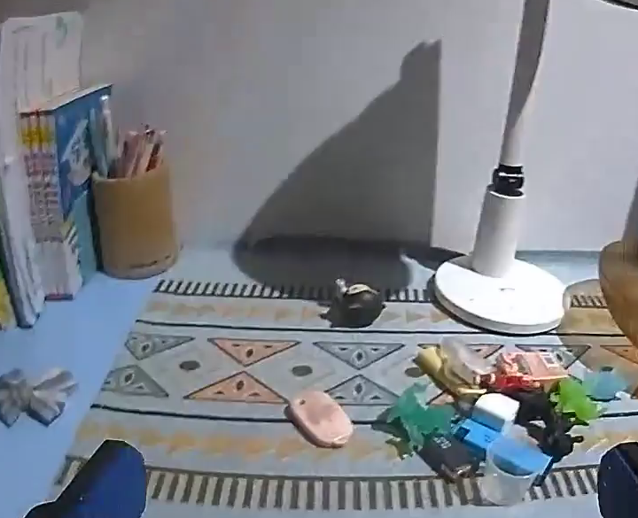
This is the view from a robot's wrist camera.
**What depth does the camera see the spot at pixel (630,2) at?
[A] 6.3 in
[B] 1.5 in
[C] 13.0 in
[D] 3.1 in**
C

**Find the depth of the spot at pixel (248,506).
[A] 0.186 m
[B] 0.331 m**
B

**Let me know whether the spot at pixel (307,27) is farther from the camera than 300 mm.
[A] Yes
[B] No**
A

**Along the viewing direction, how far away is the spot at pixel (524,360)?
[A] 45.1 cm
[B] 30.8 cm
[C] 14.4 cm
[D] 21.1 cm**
A

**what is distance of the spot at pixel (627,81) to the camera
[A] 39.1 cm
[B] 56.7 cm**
B

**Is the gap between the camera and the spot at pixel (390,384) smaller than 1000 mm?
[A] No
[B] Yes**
B

